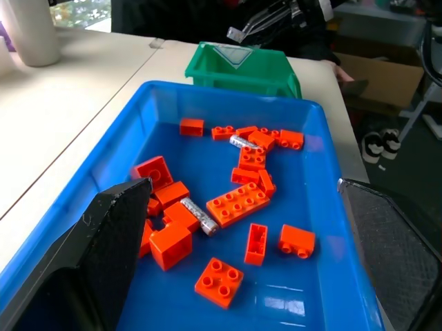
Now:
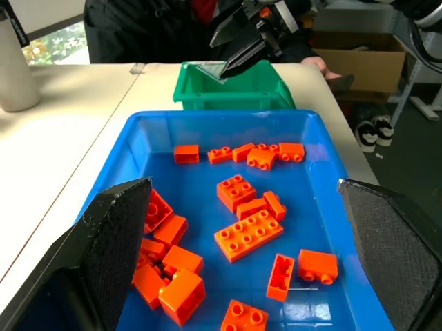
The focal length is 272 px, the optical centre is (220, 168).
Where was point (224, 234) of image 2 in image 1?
[216, 202]
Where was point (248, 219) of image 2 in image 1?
[238, 190]
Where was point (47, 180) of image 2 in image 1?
[59, 132]
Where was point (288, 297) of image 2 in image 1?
[264, 263]
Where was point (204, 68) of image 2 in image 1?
[220, 50]
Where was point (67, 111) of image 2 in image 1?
[84, 73]
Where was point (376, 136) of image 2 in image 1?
[381, 147]
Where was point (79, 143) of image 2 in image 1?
[92, 104]
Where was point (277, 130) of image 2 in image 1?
[281, 117]
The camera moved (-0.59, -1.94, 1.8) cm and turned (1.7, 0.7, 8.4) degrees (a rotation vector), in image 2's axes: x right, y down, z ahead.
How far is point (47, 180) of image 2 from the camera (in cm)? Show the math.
In image 1: (59, 132)
Lens distortion: small
Corrected for the turn = (59, 132) rotated by (-1.7, -0.7, -8.4) degrees = (52, 164)
Parallax in y = 164 − 180 = -16 px
Pixels from centre = 164 − 168 = -4 px
Depth = (focal length × move down − pixels from centre × move ahead) ÷ parallax = (272 × (-1.94) − (-4) × 1.8) ÷ (-16) = (-527.68 − (-7.2)) ÷ (-16) = -520.48 ÷ (-16) = 32.5 cm
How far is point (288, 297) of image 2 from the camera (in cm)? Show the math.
In image 1: (264, 263)
Lens distortion: small
Corrected for the turn = (264, 263) rotated by (-1.7, -0.7, -8.4) degrees = (275, 265)
Parallax in y = 265 − 297 = -32 px
Pixels from centre = 265 − 168 = 97 px
Depth = (focal length × move down − pixels from centre × move ahead) ÷ parallax = (272 × (-1.94) − 97 × 1.8) ÷ (-32) = (-527.68 − 174.6) ÷ (-32) = -702.28 ÷ (-32) = 21.9 cm
